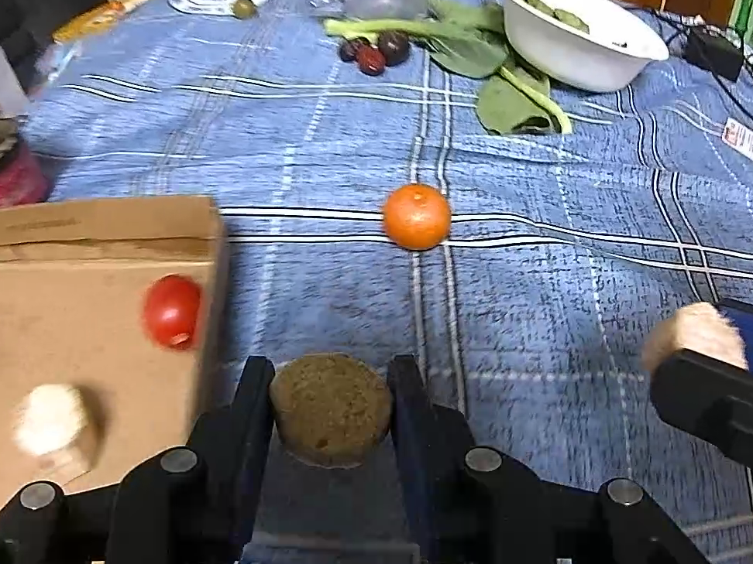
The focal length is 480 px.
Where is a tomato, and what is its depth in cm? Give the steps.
Pixel: (173, 310)
Edge pixels: (165, 348), (178, 274)
Apparent size = sqrt((178 - 165)^2 + (348 - 274)^2) = 75 px
Physical size ≈ 3.0 cm
Depth = focal length * physical size / apparent size = 480 * 3.0 / 75 = 19.2 cm
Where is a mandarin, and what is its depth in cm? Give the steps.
Pixel: (417, 217)
Edge pixels: (382, 217), (451, 217)
Apparent size = 451 - 382 = 69 px
Physical size ≈ 3.2 cm
Depth = focal length * physical size / apparent size = 480 * 3.2 / 69 = 22.3 cm
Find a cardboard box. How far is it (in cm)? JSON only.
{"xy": [67, 223], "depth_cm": 21.2}
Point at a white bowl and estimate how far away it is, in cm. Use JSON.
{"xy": [578, 38], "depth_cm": 26.4}
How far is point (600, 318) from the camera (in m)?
0.193
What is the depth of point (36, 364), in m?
0.188
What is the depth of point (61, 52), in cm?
81.6
